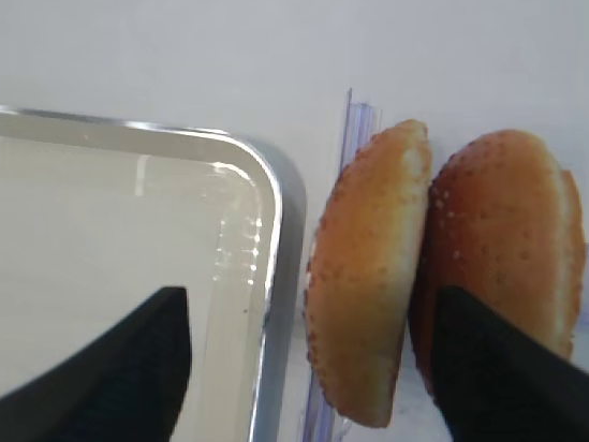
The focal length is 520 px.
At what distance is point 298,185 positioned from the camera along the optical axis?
226 mm

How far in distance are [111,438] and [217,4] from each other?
0.645 feet

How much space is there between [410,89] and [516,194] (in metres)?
0.104

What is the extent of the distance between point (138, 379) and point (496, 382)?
60mm

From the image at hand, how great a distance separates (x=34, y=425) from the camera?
67mm

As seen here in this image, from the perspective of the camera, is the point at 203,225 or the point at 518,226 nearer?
the point at 518,226

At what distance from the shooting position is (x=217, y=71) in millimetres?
230

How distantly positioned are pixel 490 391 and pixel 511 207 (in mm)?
57

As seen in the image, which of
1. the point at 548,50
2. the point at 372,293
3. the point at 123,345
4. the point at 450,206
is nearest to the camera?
the point at 123,345

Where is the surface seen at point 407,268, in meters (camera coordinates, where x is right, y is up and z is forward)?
(0.027, -0.011, 0.123)

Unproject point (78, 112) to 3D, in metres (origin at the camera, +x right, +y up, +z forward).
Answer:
(-0.095, 0.048, 0.236)

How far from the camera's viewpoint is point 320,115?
22.6cm

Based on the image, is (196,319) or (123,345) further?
(196,319)

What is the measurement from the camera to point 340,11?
22.6cm

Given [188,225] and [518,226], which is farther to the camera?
[188,225]

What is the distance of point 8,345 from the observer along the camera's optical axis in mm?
235

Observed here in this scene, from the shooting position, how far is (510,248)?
0.127 m

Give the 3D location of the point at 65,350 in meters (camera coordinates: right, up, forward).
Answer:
(-0.099, -0.056, 0.233)

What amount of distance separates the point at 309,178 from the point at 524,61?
103mm

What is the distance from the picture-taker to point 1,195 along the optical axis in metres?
0.236

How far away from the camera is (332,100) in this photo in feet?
0.740

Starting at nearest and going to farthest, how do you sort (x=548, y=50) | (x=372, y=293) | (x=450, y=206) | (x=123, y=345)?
(x=123, y=345), (x=372, y=293), (x=450, y=206), (x=548, y=50)

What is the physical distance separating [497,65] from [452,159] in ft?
0.260
